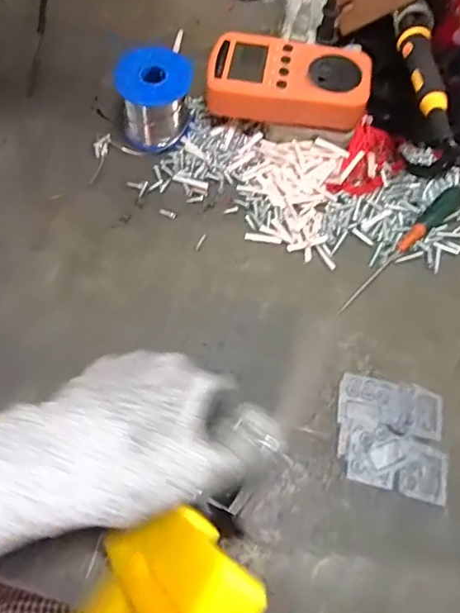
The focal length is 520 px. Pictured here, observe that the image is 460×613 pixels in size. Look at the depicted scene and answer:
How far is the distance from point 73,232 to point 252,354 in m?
0.169

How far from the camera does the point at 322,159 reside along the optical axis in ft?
1.418

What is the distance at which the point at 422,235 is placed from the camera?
41.2 cm

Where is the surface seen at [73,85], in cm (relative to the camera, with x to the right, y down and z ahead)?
(-14.6, -20.7, 45.7)

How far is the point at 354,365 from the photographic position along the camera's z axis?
1.267 ft

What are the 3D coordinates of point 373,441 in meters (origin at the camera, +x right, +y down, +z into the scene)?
(0.093, 0.086, 0.367)

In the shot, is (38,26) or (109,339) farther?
(38,26)

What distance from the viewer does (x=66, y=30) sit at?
479 mm

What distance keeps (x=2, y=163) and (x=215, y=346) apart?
238 millimetres

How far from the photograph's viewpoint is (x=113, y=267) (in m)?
0.395

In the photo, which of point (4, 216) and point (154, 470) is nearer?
point (154, 470)

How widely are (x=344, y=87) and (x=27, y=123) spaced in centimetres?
27.5

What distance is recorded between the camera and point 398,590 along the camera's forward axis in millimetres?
340

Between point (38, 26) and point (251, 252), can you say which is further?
point (38, 26)

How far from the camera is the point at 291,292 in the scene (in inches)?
15.78

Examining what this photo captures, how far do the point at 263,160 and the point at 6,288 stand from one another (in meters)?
0.231

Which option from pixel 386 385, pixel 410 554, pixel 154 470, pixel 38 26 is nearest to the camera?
pixel 154 470

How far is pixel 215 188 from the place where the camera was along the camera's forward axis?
0.429m

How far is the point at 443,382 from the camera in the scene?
0.386 m

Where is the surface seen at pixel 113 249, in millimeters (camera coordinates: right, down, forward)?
(-92, -46, 402)

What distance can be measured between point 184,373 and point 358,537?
15.9cm

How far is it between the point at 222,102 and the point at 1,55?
236 millimetres

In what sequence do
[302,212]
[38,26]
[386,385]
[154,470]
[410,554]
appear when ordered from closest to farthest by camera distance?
[154,470] → [410,554] → [386,385] → [302,212] → [38,26]
